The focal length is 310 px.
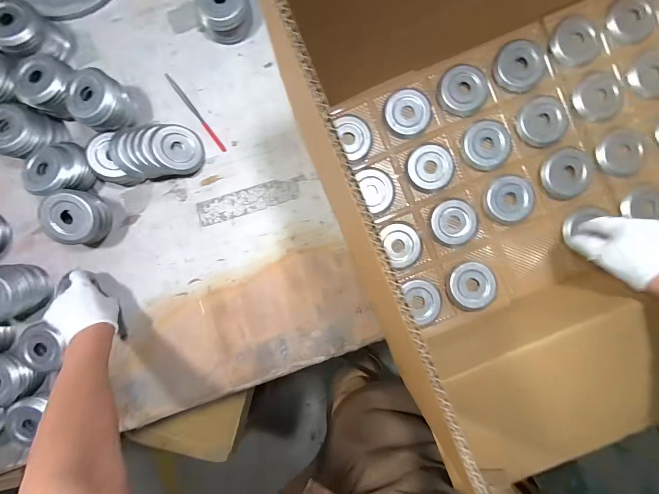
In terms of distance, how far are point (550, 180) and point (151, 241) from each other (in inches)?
28.14

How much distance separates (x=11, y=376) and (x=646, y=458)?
231.0 cm

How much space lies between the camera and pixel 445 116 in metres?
0.55

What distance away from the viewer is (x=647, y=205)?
21.74 inches

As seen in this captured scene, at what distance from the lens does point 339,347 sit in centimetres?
56.3

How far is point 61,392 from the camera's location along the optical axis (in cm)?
36.7

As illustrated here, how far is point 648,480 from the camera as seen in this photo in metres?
1.44

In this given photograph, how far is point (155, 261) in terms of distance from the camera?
57.6 cm

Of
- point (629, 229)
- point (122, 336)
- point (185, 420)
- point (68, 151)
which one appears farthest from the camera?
point (185, 420)

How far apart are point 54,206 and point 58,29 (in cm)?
35.7

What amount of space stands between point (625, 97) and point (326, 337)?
2.263 ft

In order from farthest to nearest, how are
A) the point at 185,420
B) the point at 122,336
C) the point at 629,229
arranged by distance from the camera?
the point at 185,420
the point at 122,336
the point at 629,229

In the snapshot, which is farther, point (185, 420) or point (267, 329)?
point (185, 420)

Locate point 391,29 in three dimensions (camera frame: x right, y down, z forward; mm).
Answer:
(160, -562, 808)

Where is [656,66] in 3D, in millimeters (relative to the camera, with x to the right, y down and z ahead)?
(578, -319, 553)

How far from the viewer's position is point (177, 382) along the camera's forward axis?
58.1 cm

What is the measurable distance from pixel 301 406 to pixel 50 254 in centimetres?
107.9

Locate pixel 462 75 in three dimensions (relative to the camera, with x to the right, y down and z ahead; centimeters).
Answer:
(22.9, -29.6, 53.7)

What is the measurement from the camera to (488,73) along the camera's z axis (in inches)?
21.80

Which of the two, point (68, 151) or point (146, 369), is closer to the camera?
point (68, 151)

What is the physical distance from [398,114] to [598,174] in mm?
369

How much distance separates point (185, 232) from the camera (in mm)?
576

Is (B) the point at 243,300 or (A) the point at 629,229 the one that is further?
(B) the point at 243,300
